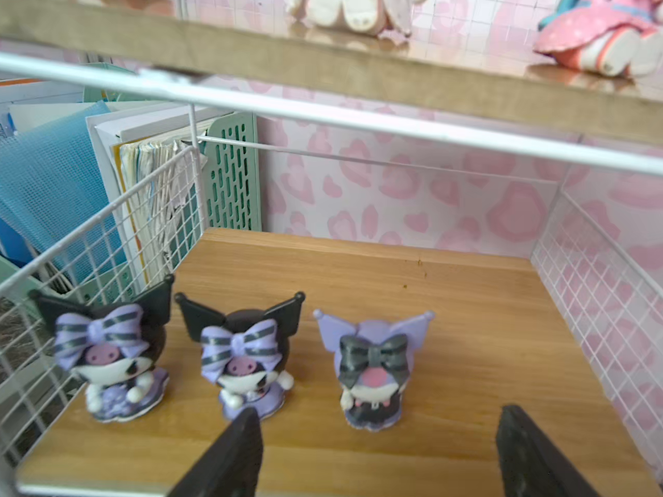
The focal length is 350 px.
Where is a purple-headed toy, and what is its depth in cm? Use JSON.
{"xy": [373, 348], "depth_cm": 14.8}
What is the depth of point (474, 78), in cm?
6.9
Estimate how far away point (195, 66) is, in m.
0.068
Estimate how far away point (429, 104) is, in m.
0.071
